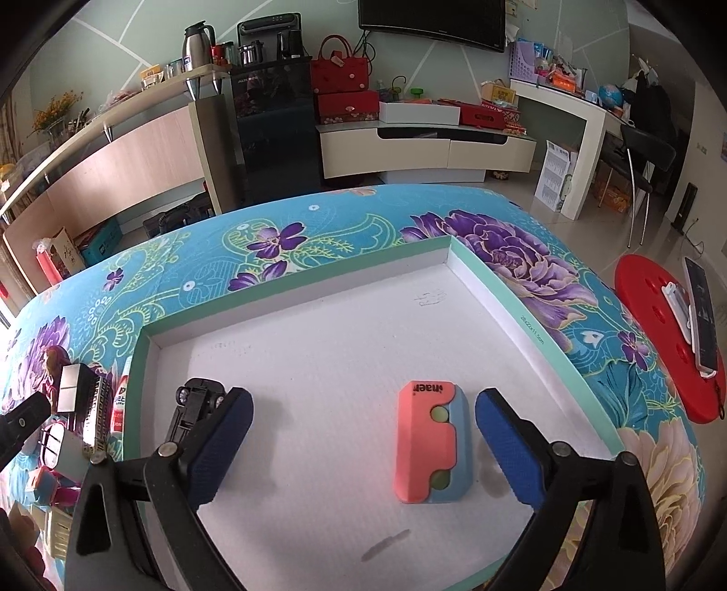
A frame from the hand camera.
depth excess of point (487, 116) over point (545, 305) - 964 millimeters
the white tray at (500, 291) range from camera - 199 millimeters
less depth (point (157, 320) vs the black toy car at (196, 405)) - The black toy car at (196, 405)
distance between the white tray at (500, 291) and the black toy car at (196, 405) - 230 millimeters
